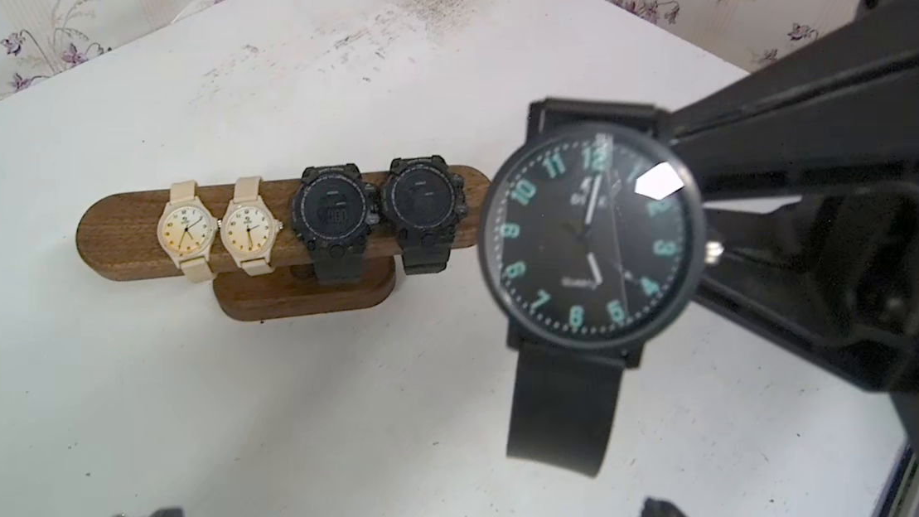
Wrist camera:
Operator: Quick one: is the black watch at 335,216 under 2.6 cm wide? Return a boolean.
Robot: false
